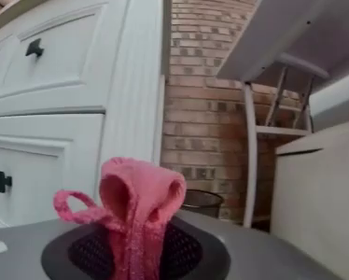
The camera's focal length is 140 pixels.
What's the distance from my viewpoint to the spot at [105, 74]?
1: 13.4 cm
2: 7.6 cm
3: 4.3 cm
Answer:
1
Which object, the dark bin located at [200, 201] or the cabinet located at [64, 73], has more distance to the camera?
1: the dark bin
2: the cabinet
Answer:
1
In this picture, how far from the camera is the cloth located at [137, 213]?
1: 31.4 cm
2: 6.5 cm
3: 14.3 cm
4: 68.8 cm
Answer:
2
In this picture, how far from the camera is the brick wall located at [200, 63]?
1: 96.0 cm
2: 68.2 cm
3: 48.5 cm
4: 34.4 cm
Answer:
2
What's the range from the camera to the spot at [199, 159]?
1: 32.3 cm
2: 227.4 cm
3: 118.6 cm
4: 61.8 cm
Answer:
4
